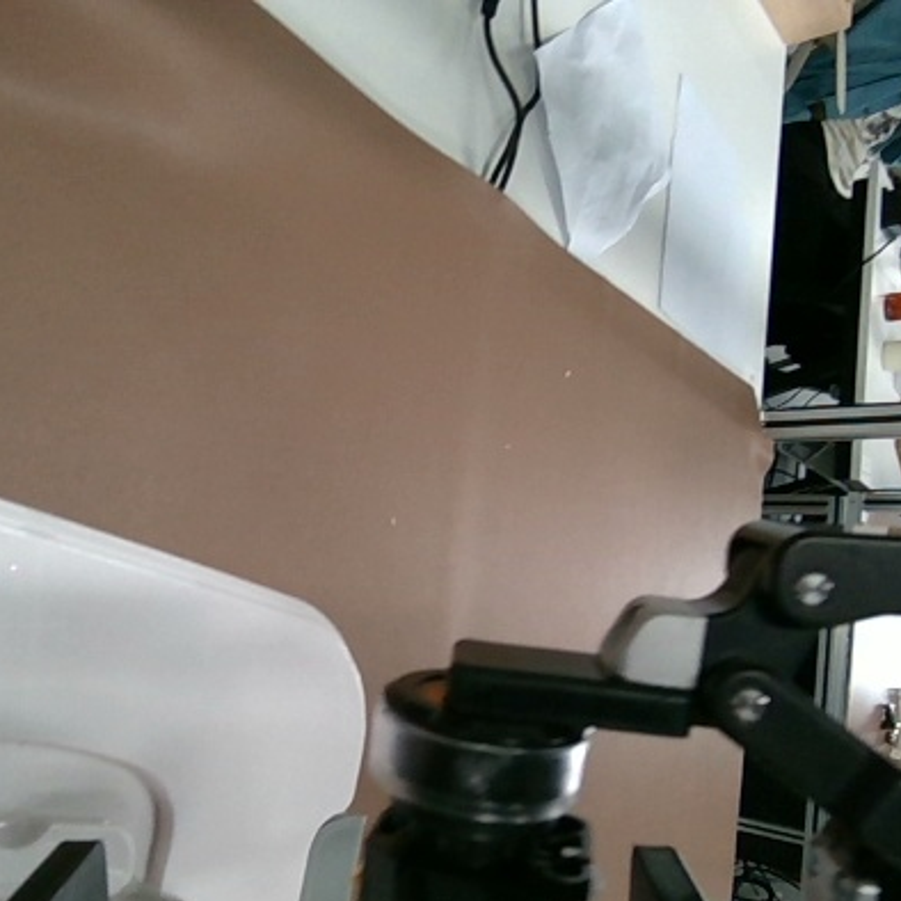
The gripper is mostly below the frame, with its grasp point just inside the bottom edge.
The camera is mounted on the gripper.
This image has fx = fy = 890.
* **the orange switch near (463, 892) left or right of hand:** right
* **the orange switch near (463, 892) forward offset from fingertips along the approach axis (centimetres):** 3.2
